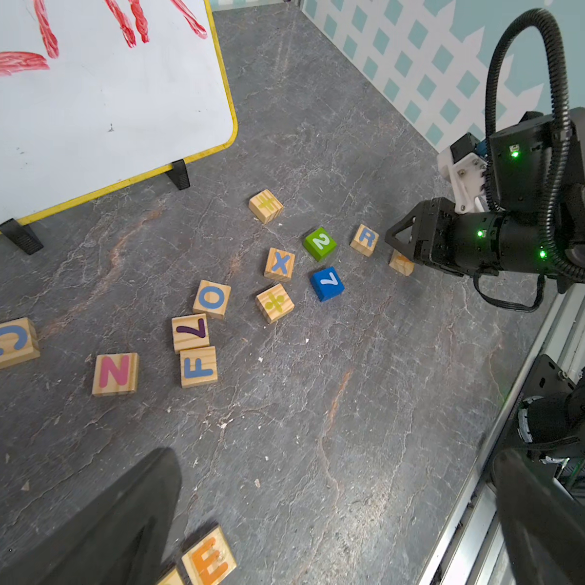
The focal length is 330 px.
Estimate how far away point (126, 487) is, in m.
0.077
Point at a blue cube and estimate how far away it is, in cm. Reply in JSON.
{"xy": [325, 279], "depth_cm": 38.1}
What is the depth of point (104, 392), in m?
0.264
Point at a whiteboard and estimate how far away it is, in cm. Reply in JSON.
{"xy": [98, 104], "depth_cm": 29.9}
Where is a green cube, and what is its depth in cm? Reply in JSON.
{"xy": [319, 242], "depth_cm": 39.9}
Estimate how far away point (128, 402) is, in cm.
27.9
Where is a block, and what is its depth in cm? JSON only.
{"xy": [7, 340], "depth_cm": 25.6}
